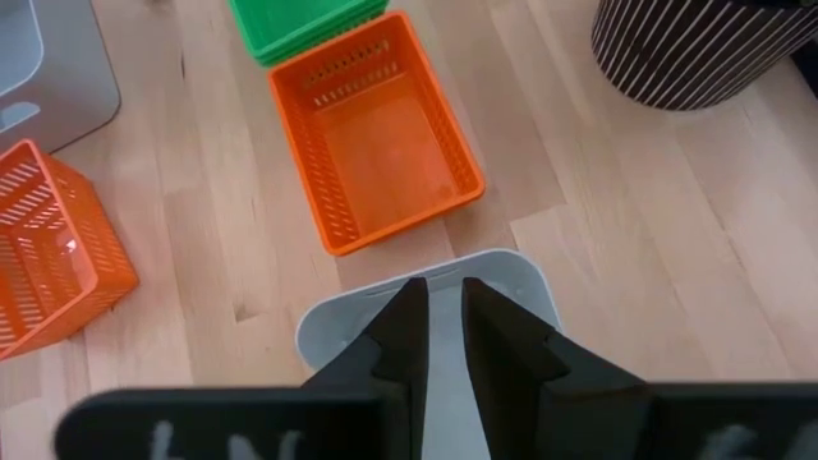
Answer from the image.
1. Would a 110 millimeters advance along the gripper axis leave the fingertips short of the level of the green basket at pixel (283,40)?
yep
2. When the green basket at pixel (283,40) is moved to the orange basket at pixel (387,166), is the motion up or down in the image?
down
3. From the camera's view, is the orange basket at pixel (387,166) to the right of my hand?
nope
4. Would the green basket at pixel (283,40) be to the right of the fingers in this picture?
nope
